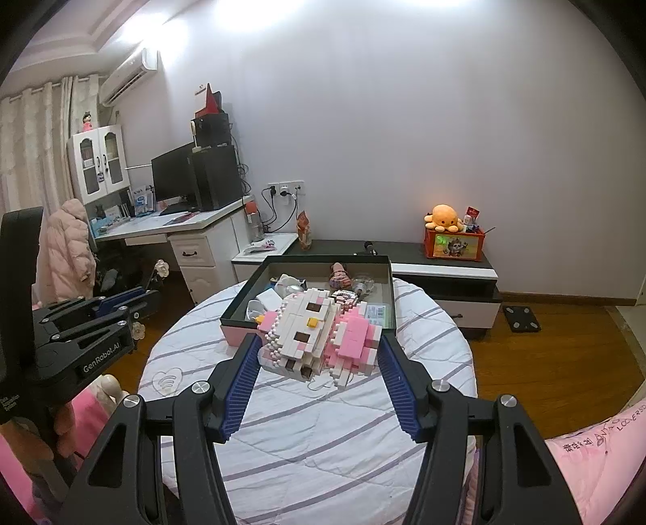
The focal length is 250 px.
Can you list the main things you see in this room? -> I see a round table with a striped cloth and an open box, a desk with a monitor and speakers, a low cabinet, a wall air conditioner, a pink coat and a pink pillow.
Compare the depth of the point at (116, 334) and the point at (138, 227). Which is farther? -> The point at (138, 227)
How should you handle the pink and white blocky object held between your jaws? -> I should grip it gently and keep it steady, since it looks built from many small pieces that could come apart.
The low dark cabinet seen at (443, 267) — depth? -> 45.0 in
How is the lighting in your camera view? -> Bright, with glare near the ceiling
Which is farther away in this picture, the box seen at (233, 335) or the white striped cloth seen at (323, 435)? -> The box
